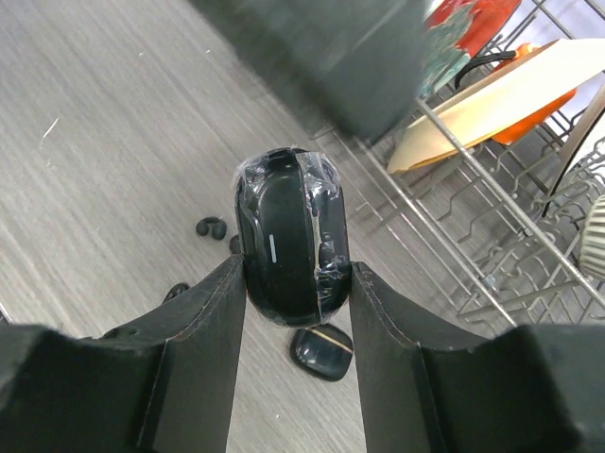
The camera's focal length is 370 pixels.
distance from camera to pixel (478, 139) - 25.0 cm
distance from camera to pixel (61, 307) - 27.3 cm
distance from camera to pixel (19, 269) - 27.4 cm
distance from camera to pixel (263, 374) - 30.1 cm
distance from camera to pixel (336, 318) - 34.1 cm
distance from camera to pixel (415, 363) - 6.1 cm
